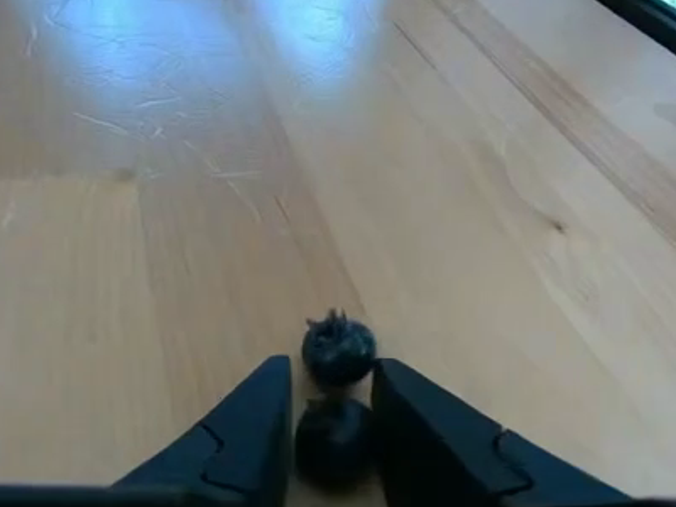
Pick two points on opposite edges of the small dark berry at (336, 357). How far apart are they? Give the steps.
Physical span ≈ 1.5 cm
Endpoints: (329, 386), (347, 317)
Span in pixels = √((347 − 329)² + (386 − 317)²) = 71 px
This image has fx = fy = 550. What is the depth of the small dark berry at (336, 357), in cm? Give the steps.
Depth = focal length × physical span / span in pixels = 550 × 1.5 / 71 = 11.6 cm
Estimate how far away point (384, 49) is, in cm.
20.0
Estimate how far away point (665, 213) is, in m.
0.154
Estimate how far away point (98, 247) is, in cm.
12.9
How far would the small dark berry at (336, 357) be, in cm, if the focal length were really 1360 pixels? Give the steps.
Depth = focal length × physical span / span in pixels = 1360 × 1.5 / 71 = 28.7 cm
